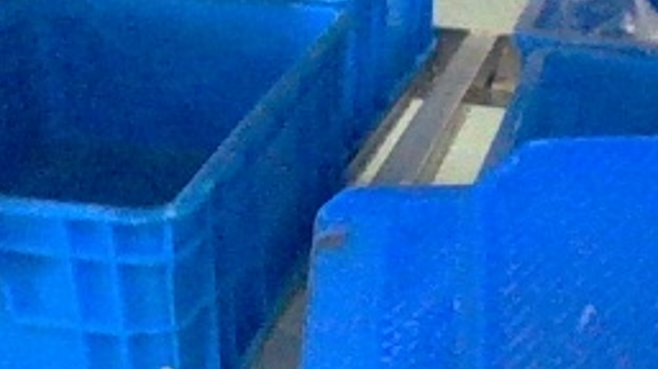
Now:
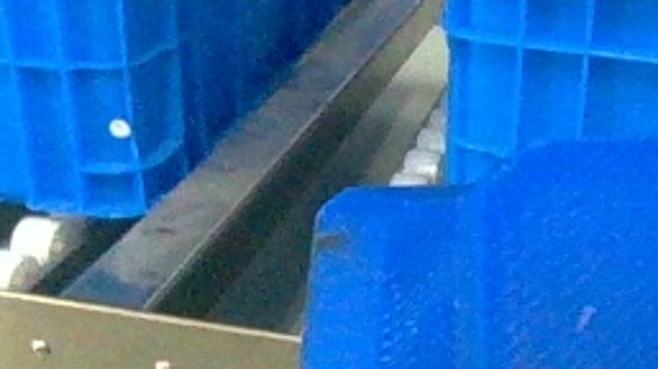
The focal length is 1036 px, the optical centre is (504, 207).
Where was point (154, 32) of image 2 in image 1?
[197, 291]
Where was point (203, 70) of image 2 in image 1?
[235, 301]
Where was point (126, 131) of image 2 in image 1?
out of view
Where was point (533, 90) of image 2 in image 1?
out of view
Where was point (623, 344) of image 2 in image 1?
on the gripper
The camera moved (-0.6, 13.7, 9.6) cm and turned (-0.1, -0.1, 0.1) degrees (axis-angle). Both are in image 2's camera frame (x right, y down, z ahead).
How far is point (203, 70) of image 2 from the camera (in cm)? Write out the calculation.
Same point in image 1: (235, 301)
Lens distortion: small
Corrected for the turn = (235, 301) rotated by (0.1, 0.1, -0.1) degrees = (237, 300)
Shift in y = 300 - 70 = 230 px
Pixels from centre = 300 - 207 = 93 px
Depth = (focal length × move down - pixels from centre × move ahead) / shift = (1036 × 13.7 - 93 × 9.6) / 230 = (14193.2 - 892.8) / 230 = 13300.4 / 230 = 57.8 cm
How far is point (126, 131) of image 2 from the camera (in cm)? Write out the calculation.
Same point in image 1: out of view, so can't triangulate
Estimated depth ≈ 50.5 cm
